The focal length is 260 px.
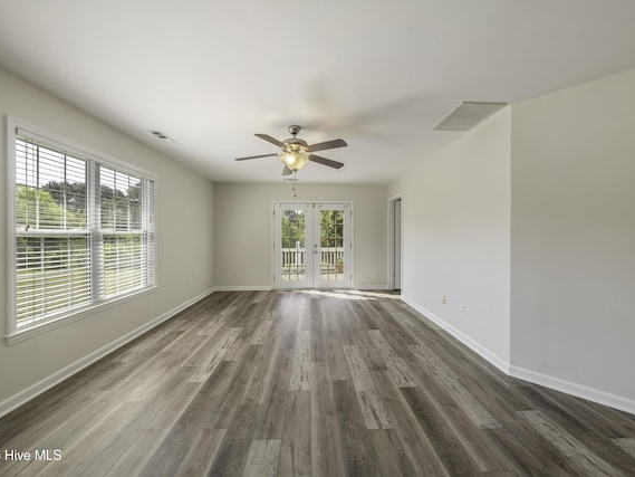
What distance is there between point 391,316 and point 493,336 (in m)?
1.60

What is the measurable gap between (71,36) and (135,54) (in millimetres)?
315

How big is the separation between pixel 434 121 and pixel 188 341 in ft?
12.3

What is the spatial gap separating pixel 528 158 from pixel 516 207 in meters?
0.44

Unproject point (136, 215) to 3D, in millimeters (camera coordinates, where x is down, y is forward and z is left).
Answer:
(-303, 3286, 2334)

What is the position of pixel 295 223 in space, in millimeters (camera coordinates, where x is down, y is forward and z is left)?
(-339, 5944, 524)

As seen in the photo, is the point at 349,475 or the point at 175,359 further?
the point at 175,359

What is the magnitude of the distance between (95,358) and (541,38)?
4446 mm

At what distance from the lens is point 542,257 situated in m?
2.22

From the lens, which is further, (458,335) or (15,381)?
(458,335)

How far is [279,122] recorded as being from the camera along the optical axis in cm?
265

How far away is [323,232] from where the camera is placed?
5996 millimetres

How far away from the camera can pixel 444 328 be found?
348cm

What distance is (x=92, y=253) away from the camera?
102 inches

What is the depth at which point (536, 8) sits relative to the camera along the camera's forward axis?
1.36 m

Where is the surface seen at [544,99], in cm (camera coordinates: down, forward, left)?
(-119, 220, -194)

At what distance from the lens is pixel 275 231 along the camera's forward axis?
19.4 feet

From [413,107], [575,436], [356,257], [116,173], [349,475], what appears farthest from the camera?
[356,257]

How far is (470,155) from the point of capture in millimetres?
2952

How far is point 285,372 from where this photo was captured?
239cm

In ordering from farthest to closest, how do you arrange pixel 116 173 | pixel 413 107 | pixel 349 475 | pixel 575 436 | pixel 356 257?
1. pixel 356 257
2. pixel 116 173
3. pixel 413 107
4. pixel 575 436
5. pixel 349 475

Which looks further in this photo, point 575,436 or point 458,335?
point 458,335

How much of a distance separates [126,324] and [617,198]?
4833 mm
